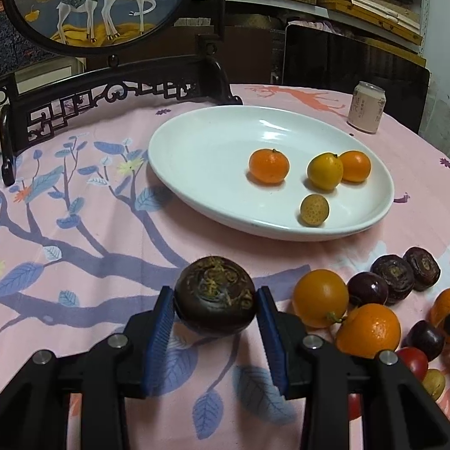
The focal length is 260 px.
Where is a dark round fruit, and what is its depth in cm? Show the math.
Pixel: (212, 290)
Edge pixels: (174, 296), (254, 296)
Size in pixels = 254 - 174 = 80 px
True size ≈ 3.7 cm
Distance from the camera = focal length · true size / size in pixels = 260 · 3.7 / 80 = 12.0 cm
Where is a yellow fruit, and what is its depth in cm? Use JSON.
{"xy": [325, 168], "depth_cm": 22.4}
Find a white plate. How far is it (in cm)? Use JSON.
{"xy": [198, 153], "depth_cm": 28.4}
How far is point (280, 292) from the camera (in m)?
0.170
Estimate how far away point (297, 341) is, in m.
0.081
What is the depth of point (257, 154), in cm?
23.6
